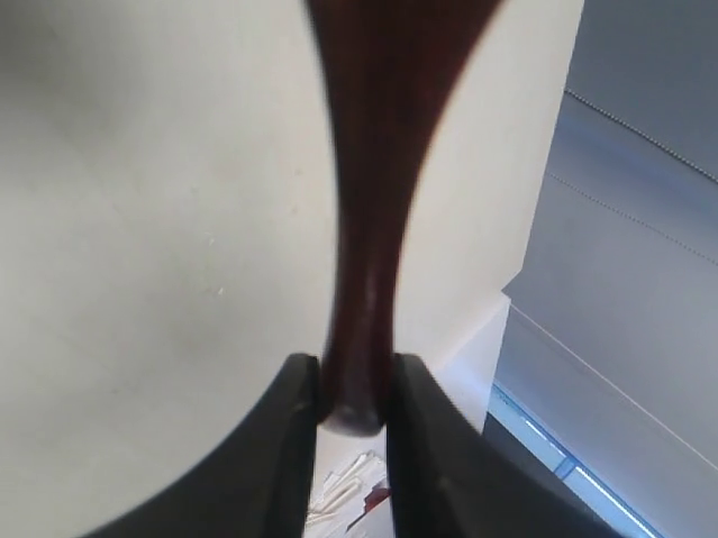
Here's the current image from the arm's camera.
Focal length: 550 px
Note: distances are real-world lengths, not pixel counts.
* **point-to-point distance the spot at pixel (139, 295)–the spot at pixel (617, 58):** 66.0 cm.
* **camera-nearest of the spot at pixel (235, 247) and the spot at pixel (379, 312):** The spot at pixel (379, 312).
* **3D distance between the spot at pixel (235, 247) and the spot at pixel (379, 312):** 14.1 cm.
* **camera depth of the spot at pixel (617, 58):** 66.8 cm.
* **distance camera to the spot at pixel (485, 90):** 30.2 cm.
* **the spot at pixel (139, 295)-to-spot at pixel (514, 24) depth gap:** 6.9 cm.
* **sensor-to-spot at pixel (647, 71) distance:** 65.1 cm.
